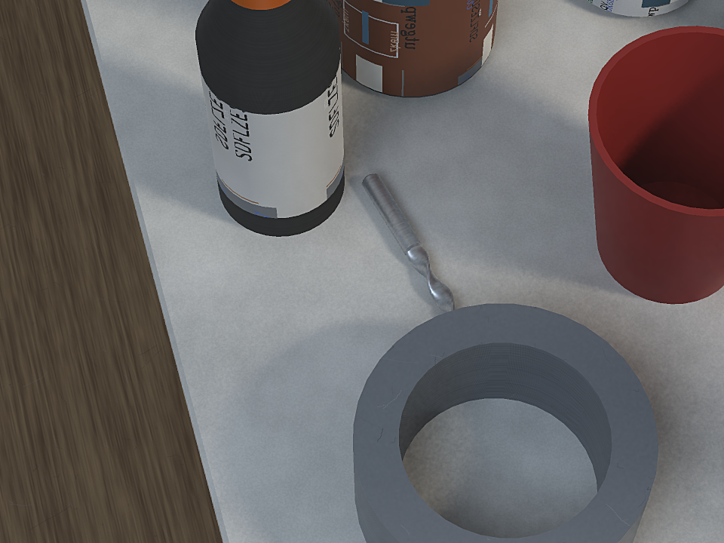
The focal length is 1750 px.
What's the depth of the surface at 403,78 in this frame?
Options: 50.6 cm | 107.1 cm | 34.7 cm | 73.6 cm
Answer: 73.6 cm
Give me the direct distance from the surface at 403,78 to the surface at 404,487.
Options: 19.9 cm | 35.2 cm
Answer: 19.9 cm
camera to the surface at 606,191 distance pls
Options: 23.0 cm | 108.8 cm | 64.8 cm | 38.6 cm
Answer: 64.8 cm
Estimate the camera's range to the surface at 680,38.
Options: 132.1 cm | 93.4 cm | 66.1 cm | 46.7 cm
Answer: 66.1 cm
